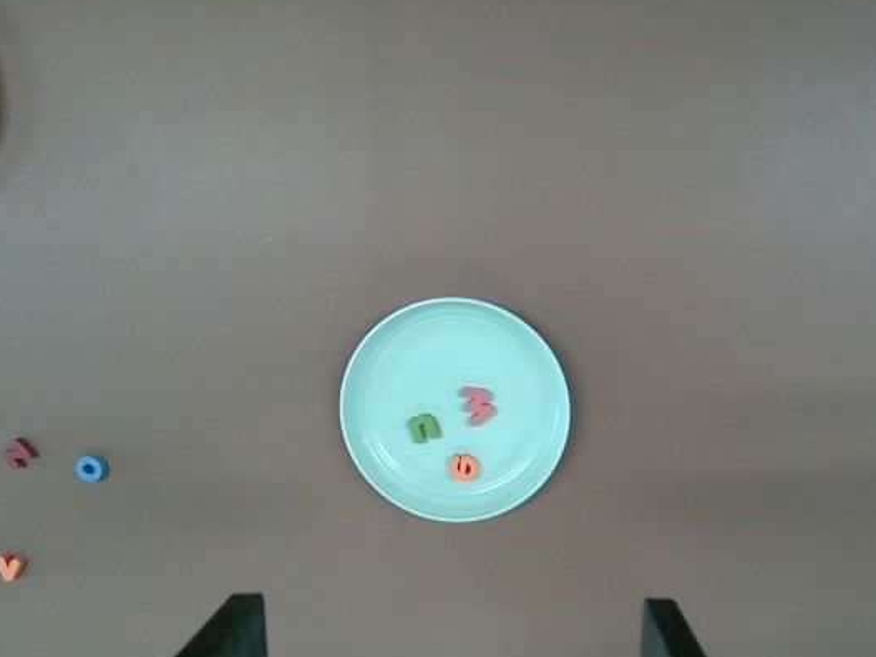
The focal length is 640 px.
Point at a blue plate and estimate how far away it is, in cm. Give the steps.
Location: (437, 347)
Edge pixels: (340, 410), (569, 410)
Apparent size = 569 − 340 = 229 px
Physical size ≈ 19.8 cm
Depth = focal length × physical size ÷ apparent size = 640 × 19.8 ÷ 229 = 55.3 cm
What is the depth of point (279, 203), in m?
0.549
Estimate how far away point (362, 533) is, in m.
0.602
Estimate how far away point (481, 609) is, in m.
0.609
